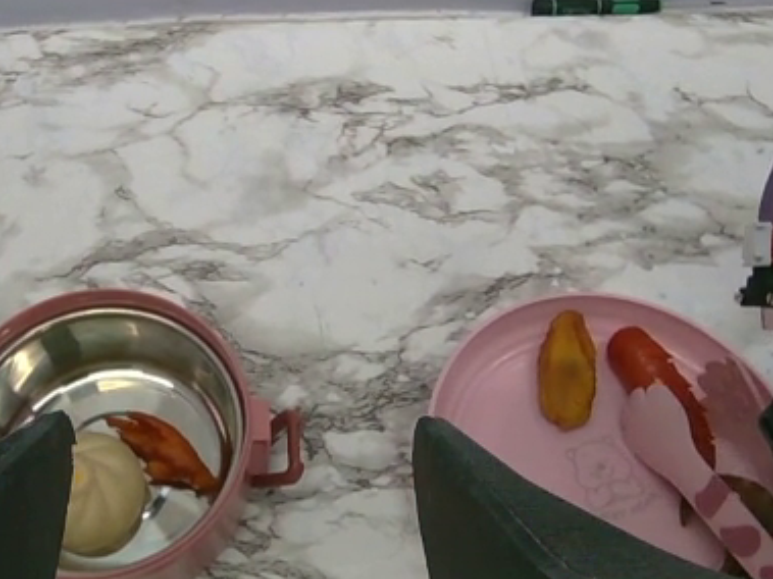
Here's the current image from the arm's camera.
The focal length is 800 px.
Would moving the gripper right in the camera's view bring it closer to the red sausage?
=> Yes.
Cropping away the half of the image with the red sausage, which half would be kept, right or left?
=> Left.
